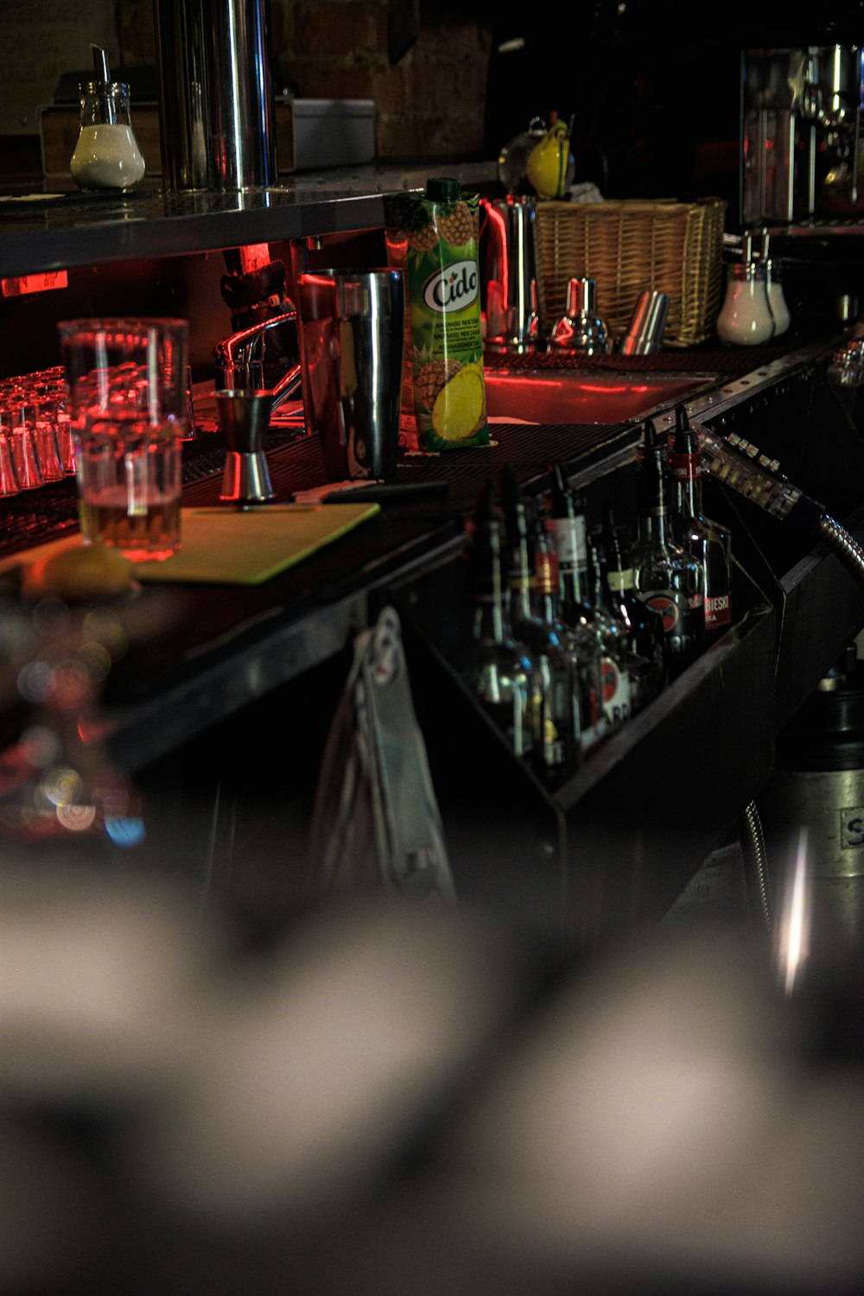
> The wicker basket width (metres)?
Approximately 0.27 metres.
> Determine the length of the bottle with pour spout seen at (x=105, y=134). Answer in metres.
Probably 0.16 metres.
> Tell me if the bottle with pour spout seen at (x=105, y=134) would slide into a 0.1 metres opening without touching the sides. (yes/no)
Yes.
